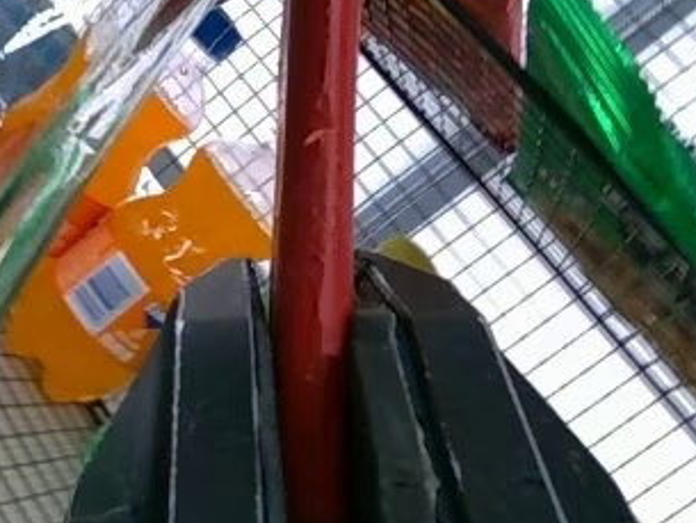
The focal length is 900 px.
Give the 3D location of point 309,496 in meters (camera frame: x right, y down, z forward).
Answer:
(-0.003, 0.018, 0.073)

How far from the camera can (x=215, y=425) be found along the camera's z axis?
0.219 ft

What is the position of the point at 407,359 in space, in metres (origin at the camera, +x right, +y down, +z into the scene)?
(0.005, 0.008, 0.075)

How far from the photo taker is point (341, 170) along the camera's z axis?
0.245 feet

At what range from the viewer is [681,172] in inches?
7.80

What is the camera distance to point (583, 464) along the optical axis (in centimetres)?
6.9

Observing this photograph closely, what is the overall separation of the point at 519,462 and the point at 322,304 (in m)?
0.019

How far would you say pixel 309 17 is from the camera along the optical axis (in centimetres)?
7.6

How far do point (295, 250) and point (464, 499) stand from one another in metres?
0.023

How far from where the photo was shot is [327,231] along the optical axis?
7.4 cm

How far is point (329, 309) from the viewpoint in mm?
74

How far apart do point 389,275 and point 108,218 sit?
0.298 meters

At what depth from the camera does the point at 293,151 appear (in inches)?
2.96

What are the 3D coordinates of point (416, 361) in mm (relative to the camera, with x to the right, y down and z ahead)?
(5, 8, 74)

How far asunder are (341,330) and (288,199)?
0.011m

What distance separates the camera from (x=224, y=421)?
67 mm

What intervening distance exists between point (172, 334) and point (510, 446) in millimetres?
29
